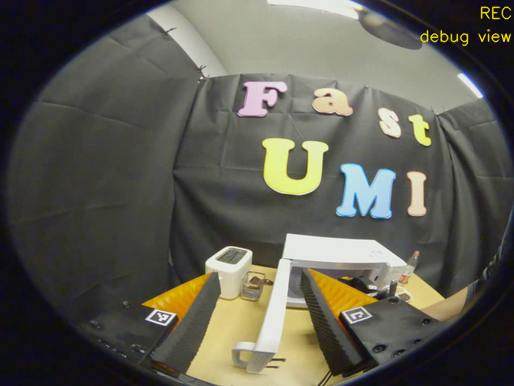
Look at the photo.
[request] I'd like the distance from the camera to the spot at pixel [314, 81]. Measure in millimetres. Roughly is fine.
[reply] 910
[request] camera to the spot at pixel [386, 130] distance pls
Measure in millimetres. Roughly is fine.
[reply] 800
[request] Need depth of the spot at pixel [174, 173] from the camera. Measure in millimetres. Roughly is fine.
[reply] 885
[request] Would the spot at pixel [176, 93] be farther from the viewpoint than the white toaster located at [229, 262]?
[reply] Yes.
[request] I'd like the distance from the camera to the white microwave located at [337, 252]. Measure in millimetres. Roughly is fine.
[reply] 496
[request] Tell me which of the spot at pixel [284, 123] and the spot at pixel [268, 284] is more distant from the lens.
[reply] spot at pixel [284, 123]
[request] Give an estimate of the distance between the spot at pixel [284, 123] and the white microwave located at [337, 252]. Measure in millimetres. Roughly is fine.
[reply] 806
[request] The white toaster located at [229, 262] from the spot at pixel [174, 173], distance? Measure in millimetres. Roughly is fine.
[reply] 643
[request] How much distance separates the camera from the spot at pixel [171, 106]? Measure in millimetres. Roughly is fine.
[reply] 747
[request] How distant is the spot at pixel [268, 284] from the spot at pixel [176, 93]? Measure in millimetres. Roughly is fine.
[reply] 1243
